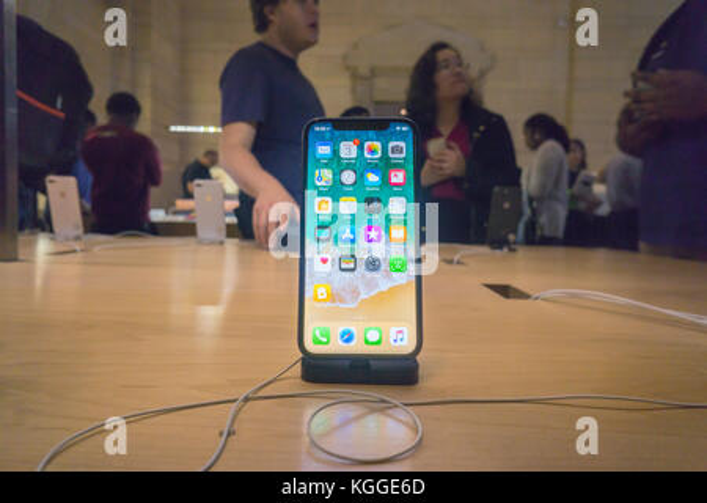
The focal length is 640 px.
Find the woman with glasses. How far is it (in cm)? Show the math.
Position in the image: (457, 145)
Opposite edges: (437, 43), (478, 242)
Apparent size = √((478 - 437)² + (242 - 43)²) = 203 px
Real size ≈ 75.0 cm
Depth = focal length × real size / apparent size = 640 × 75.0 / 203 = 236.5 cm
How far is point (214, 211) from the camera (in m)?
2.158
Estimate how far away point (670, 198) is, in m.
2.076
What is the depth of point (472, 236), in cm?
243.9
